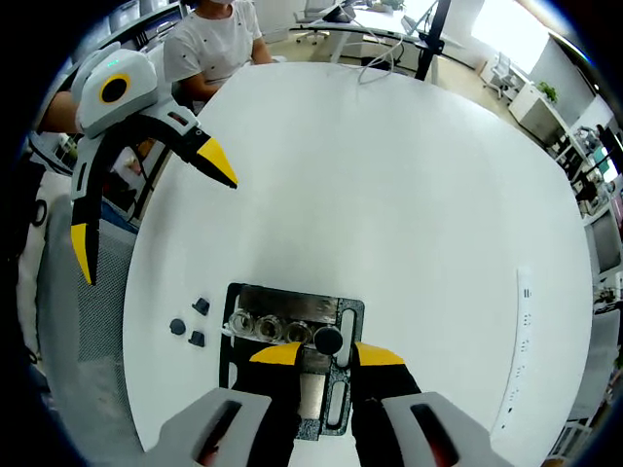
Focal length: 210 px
What's the range from the camera to the stopper at column 328, row 341 (cm)? Answer in a sentence. It's about 13 cm away.
How wide does the hand have to open to take the stopper at column 328, row 341 (cm)? Tell me briefly. Maybe 2 cm.
